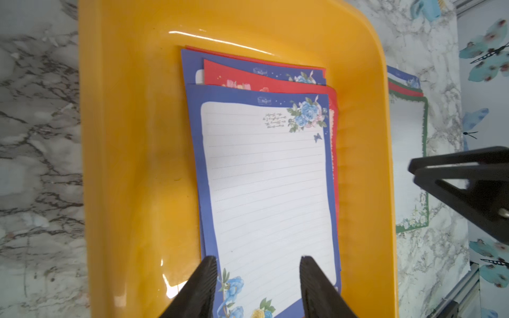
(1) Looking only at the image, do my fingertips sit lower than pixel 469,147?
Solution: yes
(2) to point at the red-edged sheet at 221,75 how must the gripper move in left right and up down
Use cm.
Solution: 3.2 centimetres left, then 8.1 centimetres up
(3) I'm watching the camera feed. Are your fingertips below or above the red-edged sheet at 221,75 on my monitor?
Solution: below
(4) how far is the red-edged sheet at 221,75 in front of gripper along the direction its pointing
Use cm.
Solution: 11.8 centimetres
